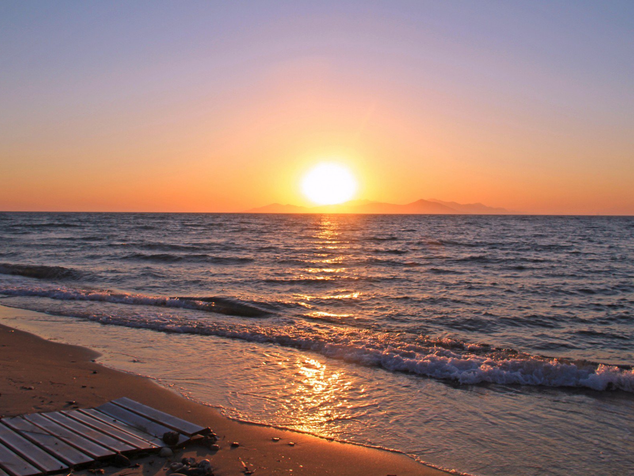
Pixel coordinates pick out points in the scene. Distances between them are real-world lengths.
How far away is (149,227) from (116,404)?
218 ft

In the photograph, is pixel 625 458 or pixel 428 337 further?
pixel 428 337

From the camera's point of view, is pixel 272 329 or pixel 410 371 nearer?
pixel 410 371

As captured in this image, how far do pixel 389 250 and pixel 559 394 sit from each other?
28132 millimetres

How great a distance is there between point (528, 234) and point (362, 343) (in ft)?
188

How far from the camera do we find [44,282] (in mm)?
19856

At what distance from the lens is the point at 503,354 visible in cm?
962

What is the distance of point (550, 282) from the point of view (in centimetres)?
1985

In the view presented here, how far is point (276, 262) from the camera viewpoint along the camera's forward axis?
2755cm

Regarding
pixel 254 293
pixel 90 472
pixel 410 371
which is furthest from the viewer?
pixel 254 293

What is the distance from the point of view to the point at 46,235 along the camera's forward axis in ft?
160

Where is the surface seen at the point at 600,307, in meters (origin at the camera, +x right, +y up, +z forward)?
(10.21, -2.50, 14.89)

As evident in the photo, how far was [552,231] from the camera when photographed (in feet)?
217

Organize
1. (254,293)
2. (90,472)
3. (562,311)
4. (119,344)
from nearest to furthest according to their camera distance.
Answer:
(90,472), (119,344), (562,311), (254,293)

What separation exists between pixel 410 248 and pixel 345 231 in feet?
105

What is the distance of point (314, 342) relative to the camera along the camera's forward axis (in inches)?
415

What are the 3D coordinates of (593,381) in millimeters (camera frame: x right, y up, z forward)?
(5322, -2765, 7953)

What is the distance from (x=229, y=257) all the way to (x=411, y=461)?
25880 mm

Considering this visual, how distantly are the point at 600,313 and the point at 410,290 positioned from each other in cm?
690

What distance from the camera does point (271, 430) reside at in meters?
5.88

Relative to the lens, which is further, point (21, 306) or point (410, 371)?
point (21, 306)

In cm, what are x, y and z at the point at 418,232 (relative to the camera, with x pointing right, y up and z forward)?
(1588, 86, 6585)

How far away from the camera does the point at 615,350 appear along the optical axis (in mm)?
10257
